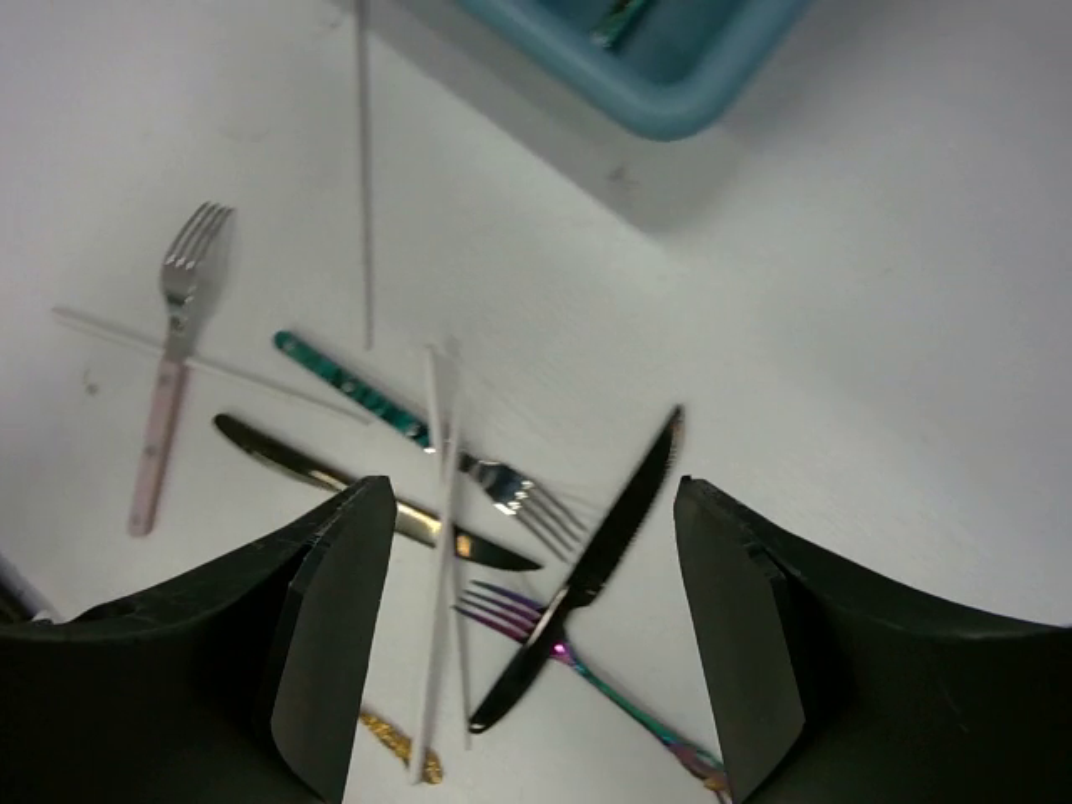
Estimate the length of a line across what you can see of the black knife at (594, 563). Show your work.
Real size ≈ 20.0 cm
Edge pixels: (485, 730), (679, 435)
Apparent size = √((679 − 485)² + (730 − 435)²) = 353 px
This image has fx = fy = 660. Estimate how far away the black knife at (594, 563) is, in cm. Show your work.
Depth = focal length × real size ÷ apparent size = 660 × 20.0 ÷ 353 = 37.4 cm
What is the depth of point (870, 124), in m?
0.325
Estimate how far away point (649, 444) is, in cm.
35.1
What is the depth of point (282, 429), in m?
0.396
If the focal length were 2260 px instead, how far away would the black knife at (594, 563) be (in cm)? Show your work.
Depth = focal length × real size ÷ apparent size = 2260 × 20.0 ÷ 353 = 128.0 cm
